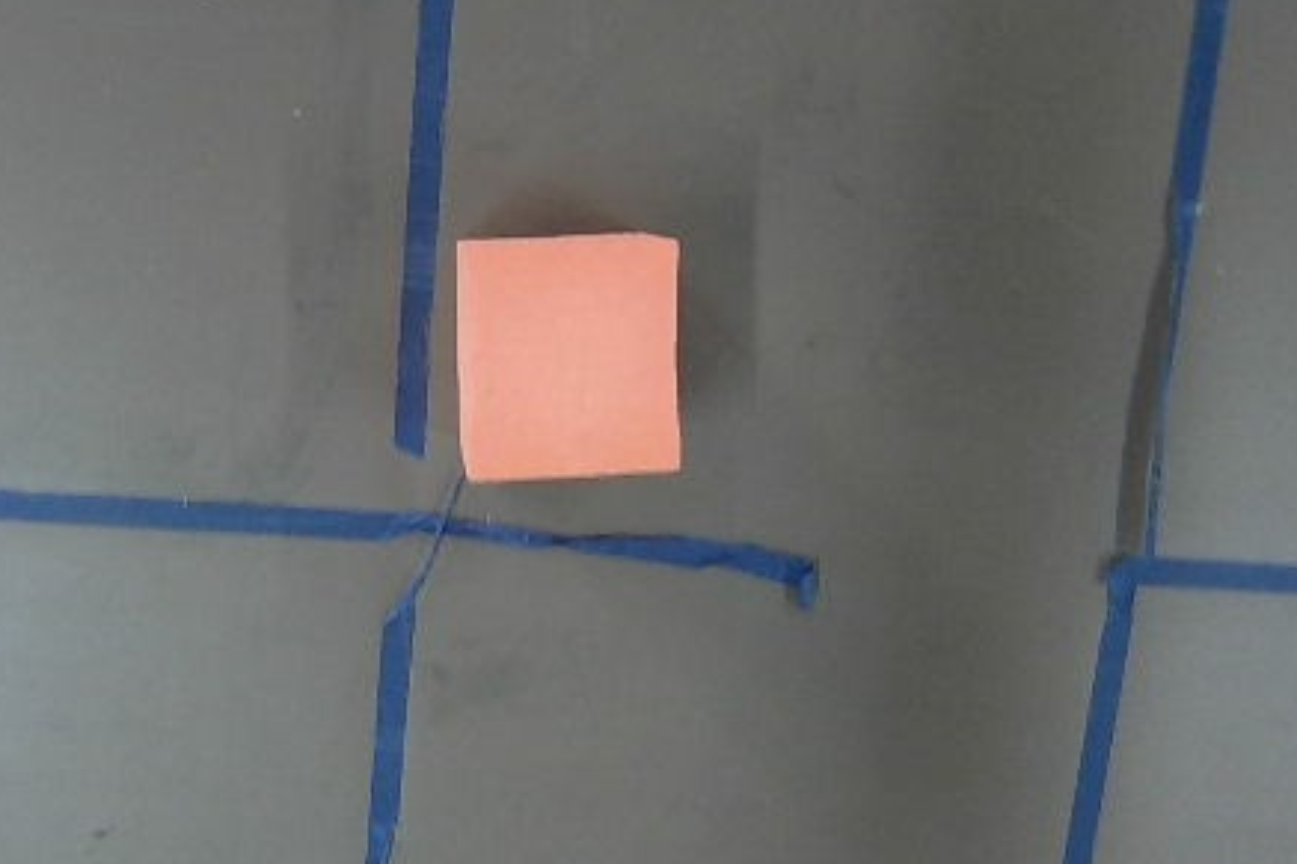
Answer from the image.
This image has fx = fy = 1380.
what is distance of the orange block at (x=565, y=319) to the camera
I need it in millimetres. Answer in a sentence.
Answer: The orange block at (x=565, y=319) sits 375 millimetres from the camera.
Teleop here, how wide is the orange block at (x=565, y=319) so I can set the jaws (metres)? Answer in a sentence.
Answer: For the orange block at (x=565, y=319), the width is 0.059 metres.
